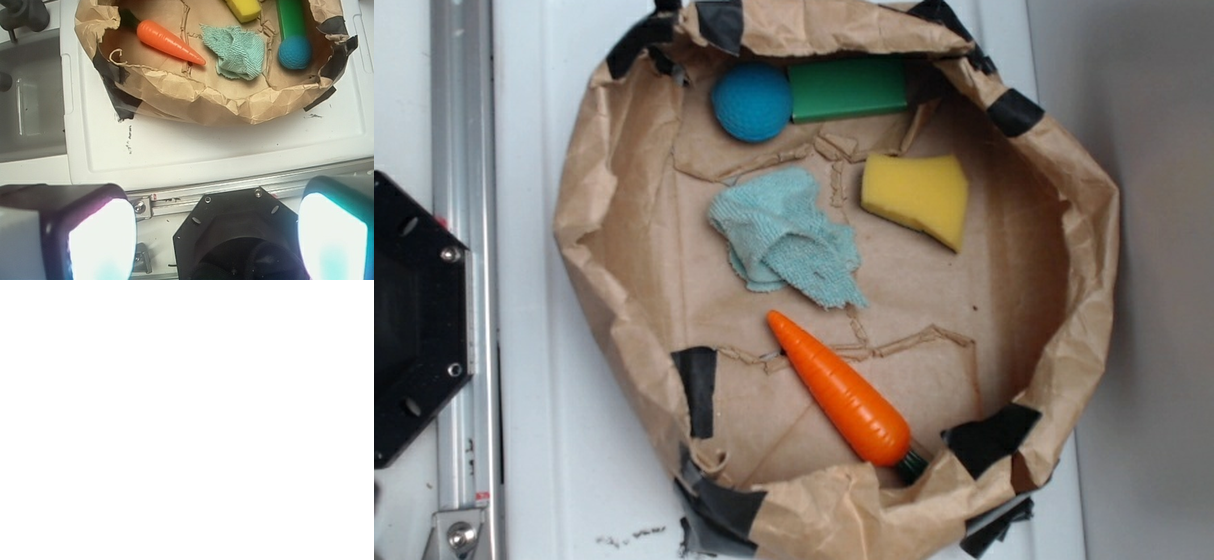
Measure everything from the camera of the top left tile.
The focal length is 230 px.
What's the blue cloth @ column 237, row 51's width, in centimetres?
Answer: 6.3 cm
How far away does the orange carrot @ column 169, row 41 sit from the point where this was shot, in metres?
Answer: 0.278 m
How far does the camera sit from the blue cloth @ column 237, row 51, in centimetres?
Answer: 26.1 cm
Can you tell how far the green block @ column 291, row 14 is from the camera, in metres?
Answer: 0.283 m
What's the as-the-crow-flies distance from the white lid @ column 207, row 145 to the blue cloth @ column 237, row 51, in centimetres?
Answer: 12.0 cm
